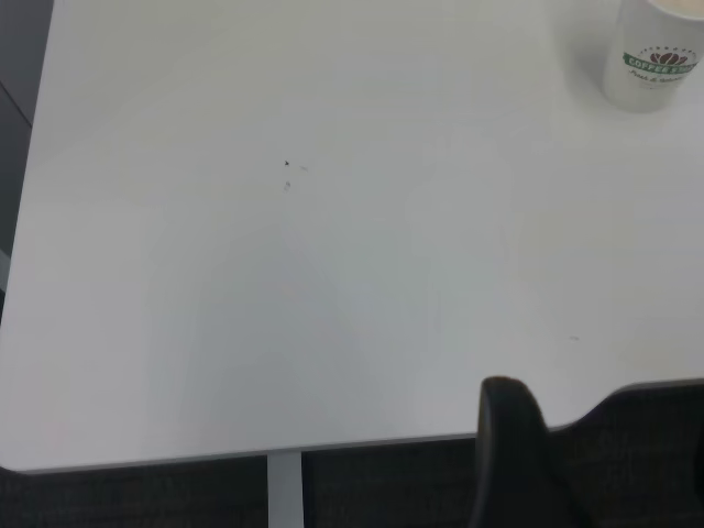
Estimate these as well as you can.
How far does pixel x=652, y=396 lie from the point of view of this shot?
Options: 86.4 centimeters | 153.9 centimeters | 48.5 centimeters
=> 153.9 centimeters
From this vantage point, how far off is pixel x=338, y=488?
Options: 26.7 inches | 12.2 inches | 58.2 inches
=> 58.2 inches
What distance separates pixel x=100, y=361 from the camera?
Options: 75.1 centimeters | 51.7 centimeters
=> 51.7 centimeters
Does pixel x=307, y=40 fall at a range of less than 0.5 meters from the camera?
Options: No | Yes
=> No
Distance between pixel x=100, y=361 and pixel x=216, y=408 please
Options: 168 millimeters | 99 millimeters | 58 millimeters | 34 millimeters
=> 99 millimeters
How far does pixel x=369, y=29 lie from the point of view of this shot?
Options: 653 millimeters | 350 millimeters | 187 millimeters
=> 653 millimeters
